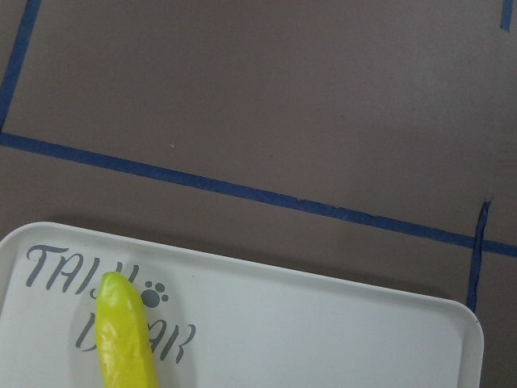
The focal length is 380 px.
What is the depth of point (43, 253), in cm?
27.1
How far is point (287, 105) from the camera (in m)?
0.31
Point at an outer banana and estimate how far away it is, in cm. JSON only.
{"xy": [121, 322], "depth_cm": 24.5}
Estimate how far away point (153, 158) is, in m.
0.29
